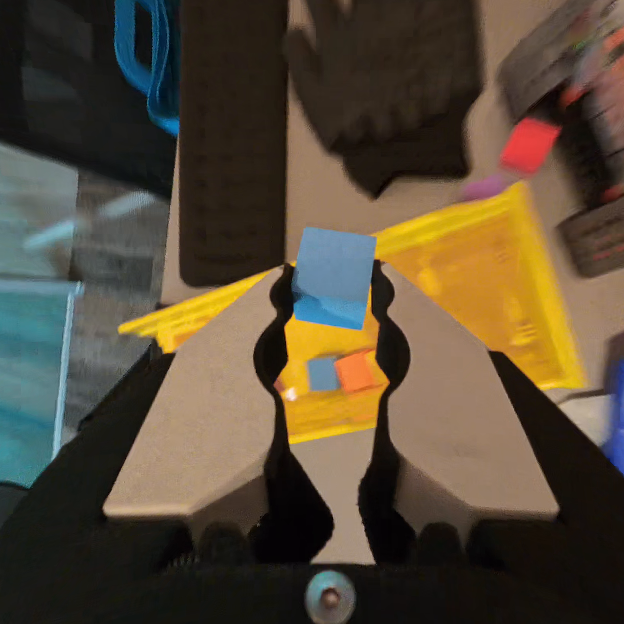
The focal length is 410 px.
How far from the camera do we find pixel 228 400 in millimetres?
82

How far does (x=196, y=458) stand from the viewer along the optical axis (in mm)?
71

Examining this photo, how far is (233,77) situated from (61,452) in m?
0.367

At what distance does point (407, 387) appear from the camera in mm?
83

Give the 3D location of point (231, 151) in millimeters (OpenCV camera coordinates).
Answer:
(-68, -139, 363)

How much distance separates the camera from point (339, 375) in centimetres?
32.0

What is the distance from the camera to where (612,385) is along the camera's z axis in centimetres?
27.0

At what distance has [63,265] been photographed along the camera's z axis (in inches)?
80.06

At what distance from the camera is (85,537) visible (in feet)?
0.200

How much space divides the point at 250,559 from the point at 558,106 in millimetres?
311

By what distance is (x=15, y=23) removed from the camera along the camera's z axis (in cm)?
69.4

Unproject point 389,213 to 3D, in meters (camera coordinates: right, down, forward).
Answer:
(0.064, -0.079, 0.331)

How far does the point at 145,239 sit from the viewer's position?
1.830 m

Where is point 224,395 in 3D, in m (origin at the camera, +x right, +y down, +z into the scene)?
(-0.017, 0.017, 0.084)
